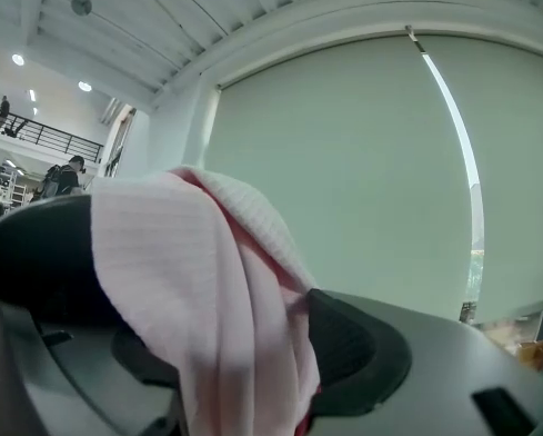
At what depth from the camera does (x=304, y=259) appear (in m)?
0.89

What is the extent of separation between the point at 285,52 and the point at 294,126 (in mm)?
776

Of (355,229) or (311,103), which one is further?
(311,103)

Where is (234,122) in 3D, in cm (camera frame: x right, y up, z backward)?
(-29.9, 80.1, -126.2)

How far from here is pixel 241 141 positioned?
1193 millimetres

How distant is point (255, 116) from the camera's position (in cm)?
116.2

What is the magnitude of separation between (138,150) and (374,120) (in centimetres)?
270.6

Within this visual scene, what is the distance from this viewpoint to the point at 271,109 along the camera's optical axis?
3.615 feet

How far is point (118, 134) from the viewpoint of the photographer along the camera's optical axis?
4368 millimetres

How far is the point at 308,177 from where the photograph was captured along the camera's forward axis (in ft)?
3.06

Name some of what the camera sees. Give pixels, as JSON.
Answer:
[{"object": "clothing", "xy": [195, 288]}]

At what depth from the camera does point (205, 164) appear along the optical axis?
134.9cm

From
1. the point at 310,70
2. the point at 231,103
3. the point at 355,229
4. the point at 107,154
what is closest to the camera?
the point at 355,229

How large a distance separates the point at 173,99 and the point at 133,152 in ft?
3.56

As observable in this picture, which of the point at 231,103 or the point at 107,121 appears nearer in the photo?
the point at 231,103

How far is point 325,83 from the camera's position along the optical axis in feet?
3.04

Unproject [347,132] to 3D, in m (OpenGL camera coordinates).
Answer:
(0.435, 0.471, -0.848)

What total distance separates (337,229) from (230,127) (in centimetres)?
115.5
